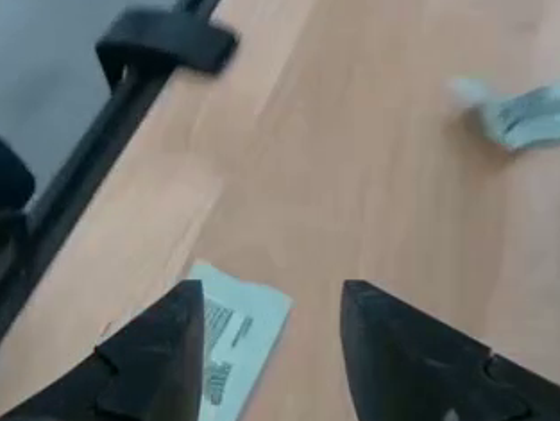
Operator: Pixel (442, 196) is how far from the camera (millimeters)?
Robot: 206
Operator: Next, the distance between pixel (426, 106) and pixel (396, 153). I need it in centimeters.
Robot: 2.7
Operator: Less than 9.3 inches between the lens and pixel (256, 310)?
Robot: Yes.
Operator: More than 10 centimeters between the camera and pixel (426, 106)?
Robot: Yes.
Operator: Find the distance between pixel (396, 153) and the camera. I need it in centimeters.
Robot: 21.7
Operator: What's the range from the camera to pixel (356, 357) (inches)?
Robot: 3.9
